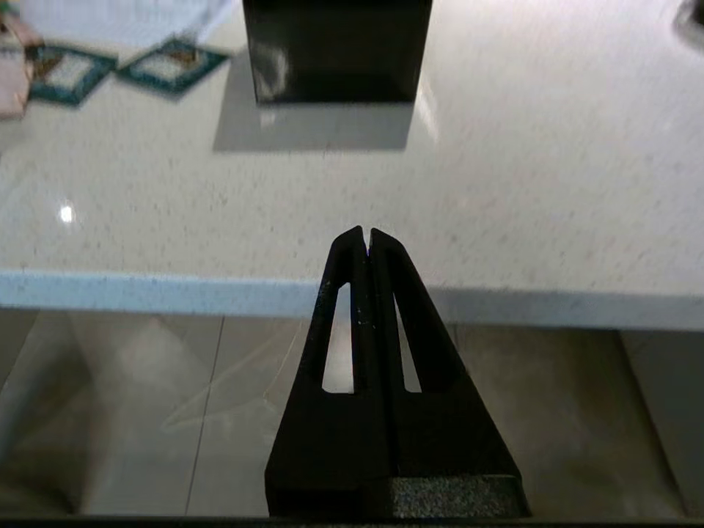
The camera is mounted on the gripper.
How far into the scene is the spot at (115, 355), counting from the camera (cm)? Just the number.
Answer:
111.8
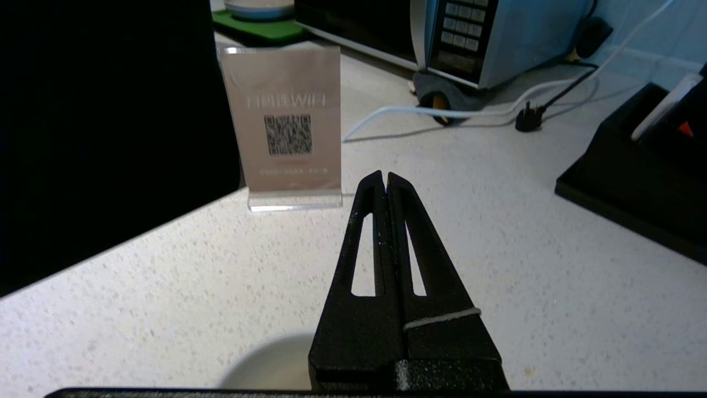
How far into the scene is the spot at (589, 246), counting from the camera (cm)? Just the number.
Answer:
34.6
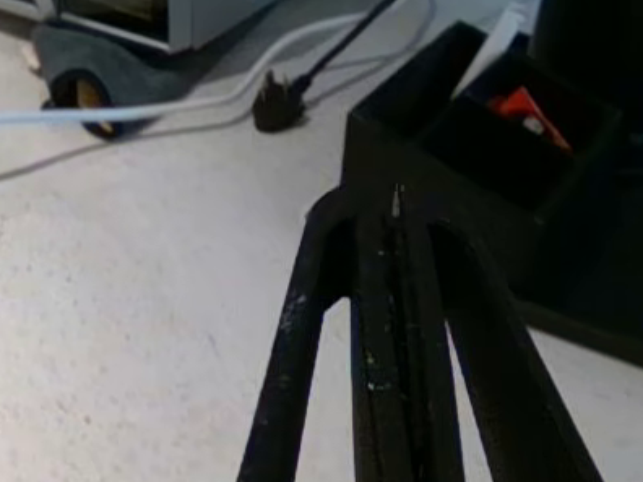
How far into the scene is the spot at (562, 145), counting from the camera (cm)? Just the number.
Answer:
67.1
